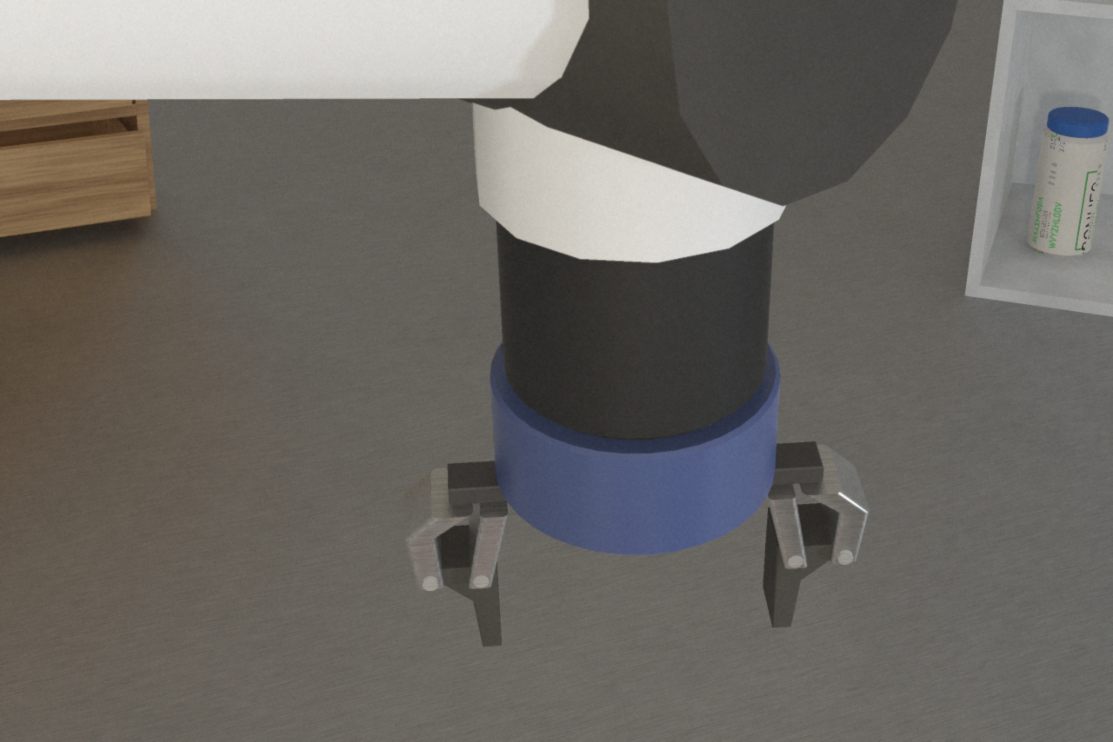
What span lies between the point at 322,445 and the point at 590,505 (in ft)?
3.130

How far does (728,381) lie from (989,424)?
1050mm

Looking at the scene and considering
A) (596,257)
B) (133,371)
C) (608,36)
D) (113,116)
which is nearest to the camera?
(608,36)

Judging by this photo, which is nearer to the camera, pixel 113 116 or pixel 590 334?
pixel 590 334

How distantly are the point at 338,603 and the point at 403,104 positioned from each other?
3.714 feet

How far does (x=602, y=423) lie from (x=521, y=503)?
0.145ft

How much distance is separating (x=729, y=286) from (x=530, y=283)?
0.050 metres

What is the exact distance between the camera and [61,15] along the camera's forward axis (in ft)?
0.946

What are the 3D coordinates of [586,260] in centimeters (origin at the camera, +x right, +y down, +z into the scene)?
(0.7, -2.7, 43.6)

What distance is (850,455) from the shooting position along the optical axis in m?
1.413

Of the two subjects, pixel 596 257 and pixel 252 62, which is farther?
pixel 596 257

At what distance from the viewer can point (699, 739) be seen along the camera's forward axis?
108.0 centimetres

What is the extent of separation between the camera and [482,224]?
1855 millimetres

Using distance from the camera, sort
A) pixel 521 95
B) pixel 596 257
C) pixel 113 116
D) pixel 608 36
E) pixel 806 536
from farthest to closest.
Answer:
pixel 113 116, pixel 806 536, pixel 596 257, pixel 521 95, pixel 608 36

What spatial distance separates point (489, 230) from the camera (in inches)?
72.43

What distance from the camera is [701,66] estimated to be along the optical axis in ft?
1.186

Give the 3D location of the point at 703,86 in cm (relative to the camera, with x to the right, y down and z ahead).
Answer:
(3.0, -5.9, 36.4)

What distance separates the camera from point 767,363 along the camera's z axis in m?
0.496

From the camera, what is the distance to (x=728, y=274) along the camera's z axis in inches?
17.50

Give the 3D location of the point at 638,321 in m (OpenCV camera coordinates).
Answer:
(0.021, -0.013, 0.443)

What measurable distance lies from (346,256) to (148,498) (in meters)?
0.495

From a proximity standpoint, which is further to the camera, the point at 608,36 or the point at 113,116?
the point at 113,116

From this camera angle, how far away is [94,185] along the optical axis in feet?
5.840
